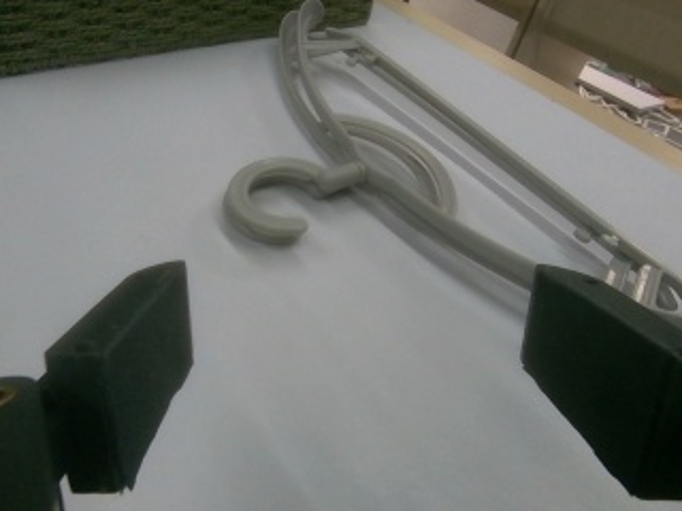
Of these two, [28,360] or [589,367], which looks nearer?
[589,367]

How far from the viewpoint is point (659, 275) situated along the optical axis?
25.8 cm

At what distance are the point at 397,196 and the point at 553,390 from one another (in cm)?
19.1

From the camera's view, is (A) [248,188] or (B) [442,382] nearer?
(B) [442,382]

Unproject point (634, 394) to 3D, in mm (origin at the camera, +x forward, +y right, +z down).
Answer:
(76, 46, 22)

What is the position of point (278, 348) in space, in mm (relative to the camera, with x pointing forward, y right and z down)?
(210, -29, 42)

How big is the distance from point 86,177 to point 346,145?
0.16 m

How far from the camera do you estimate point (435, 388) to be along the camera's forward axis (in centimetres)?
20.9

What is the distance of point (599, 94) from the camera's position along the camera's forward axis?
206.1 cm

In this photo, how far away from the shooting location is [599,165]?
1.220 feet

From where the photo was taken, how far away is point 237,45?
41.9 centimetres

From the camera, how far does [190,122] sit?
0.32 m

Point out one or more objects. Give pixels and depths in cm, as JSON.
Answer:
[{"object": "basket", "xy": [131, 33], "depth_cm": 36.1}]

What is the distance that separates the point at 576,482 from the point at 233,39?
417mm

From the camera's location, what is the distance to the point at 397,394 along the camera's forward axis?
204mm

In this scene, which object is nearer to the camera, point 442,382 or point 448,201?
point 442,382

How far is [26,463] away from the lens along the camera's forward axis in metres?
0.05

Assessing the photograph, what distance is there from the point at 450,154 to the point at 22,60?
0.32m
